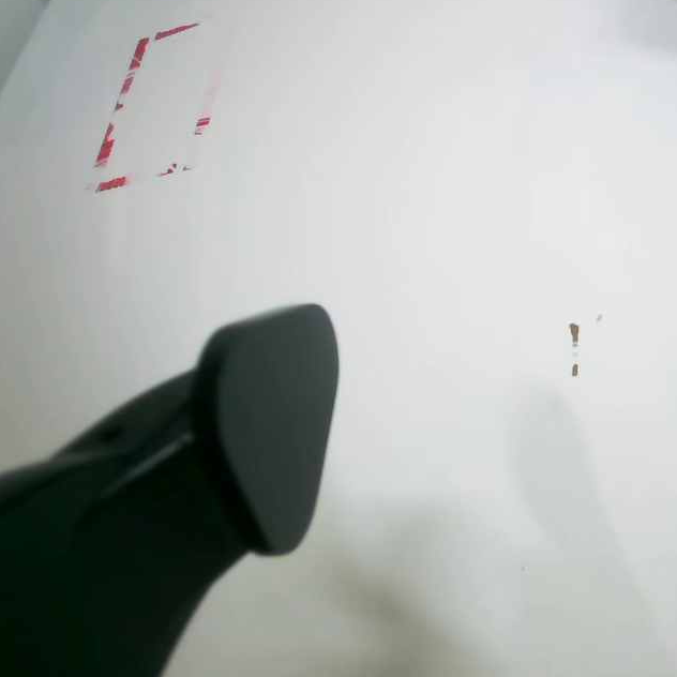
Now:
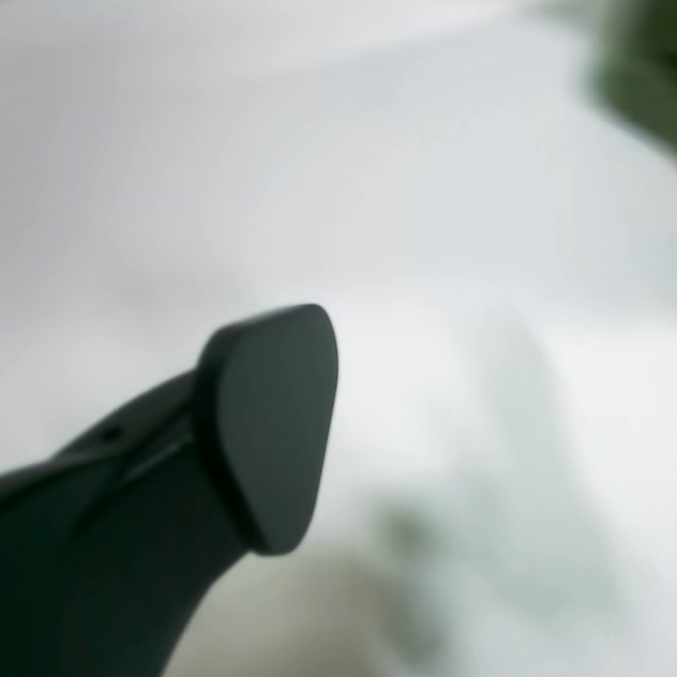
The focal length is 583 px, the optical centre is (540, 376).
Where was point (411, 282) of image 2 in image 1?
out of view
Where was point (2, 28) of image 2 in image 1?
out of view
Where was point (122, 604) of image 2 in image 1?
on the gripper
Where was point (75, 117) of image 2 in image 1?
out of view
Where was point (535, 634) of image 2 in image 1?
out of view
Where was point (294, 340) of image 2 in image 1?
on the gripper
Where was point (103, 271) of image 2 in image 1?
out of view
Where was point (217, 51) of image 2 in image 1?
out of view
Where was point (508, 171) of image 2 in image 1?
out of view
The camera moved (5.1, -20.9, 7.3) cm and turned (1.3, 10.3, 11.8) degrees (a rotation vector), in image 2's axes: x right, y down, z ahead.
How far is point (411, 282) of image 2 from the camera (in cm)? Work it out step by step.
In image 1: out of view, so can't triangulate
Depth by eye ≈ 25.9 cm
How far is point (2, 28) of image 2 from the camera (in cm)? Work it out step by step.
In image 1: out of view, so can't triangulate
Depth by eye ≈ 42.7 cm
